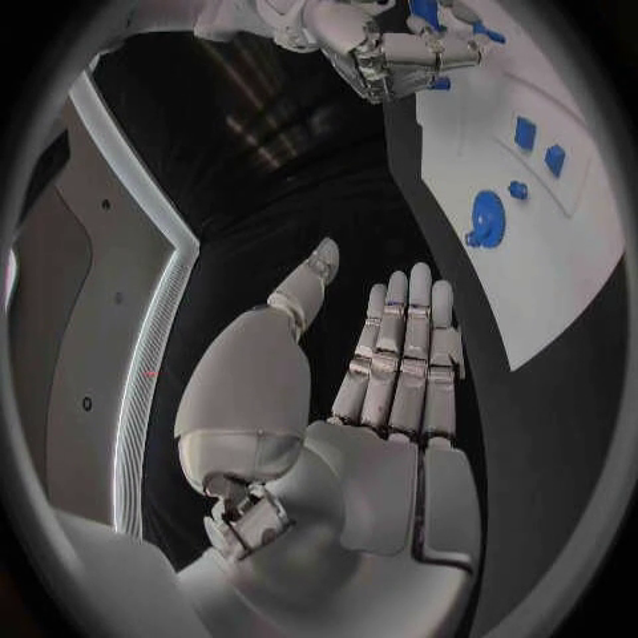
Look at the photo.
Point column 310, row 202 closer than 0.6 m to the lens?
nope
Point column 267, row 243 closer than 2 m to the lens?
yep
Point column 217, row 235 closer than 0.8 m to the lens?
nope
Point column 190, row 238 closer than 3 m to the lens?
yep
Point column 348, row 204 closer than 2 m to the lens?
yep
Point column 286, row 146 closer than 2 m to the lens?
yep
